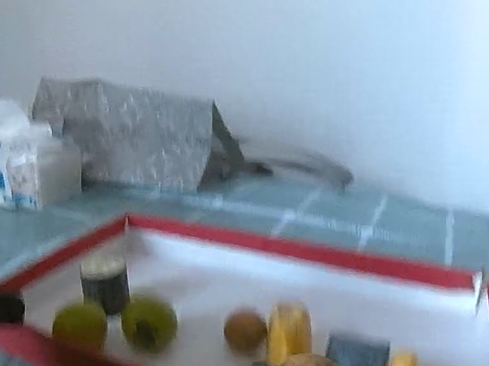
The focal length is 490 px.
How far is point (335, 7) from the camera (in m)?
0.764
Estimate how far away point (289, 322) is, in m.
0.272
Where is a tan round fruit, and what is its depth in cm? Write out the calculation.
Pixel: (244, 328)
Edge pixels: (229, 347), (260, 316)
Size in the image = sqrt((260 - 229)^2 + (347 - 316)^2) = 44 px
Physical size ≈ 2.8 cm
Depth = focal length * physical size / size in the image = 490 * 2.8 / 44 = 31.2 cm
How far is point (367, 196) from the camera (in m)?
0.665
